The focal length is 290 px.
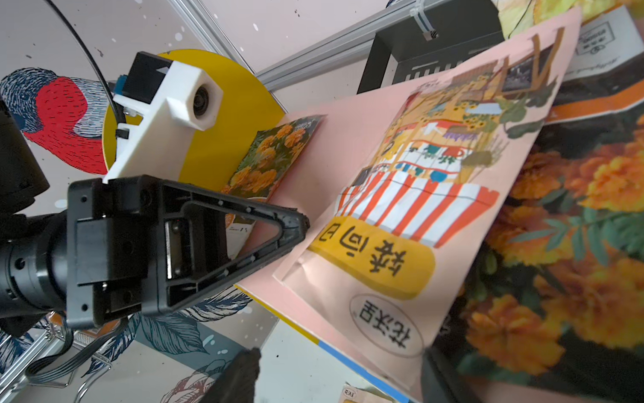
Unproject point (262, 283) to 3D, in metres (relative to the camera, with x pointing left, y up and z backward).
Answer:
(0.037, -0.048, -0.184)

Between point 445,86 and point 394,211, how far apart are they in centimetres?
10.2

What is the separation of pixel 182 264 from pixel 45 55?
1.856 ft

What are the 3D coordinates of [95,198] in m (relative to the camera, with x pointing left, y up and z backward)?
(0.107, 0.001, -0.142)

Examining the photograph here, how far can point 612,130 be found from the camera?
0.341 ft

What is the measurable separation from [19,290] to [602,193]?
275mm

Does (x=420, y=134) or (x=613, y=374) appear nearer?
(x=613, y=374)

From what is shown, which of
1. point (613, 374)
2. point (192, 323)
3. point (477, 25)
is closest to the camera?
point (613, 374)

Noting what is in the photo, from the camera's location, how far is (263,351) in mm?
708

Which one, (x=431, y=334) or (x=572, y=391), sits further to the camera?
(x=431, y=334)

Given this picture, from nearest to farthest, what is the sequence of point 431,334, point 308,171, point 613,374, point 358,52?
point 613,374 < point 431,334 < point 308,171 < point 358,52

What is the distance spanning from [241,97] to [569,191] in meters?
0.328

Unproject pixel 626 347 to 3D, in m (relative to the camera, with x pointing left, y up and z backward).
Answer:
(-0.078, -0.035, -0.070)

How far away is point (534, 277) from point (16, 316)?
259 millimetres

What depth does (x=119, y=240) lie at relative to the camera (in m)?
0.145

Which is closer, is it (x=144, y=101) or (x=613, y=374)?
(x=613, y=374)

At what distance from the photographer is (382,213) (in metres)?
0.136

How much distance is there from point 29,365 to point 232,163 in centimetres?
48.2

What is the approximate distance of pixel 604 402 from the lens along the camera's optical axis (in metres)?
0.068

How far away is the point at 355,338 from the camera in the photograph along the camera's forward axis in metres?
0.106

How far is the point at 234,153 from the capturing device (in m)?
0.342

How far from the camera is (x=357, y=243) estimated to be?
0.133m

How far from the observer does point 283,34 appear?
0.536 meters
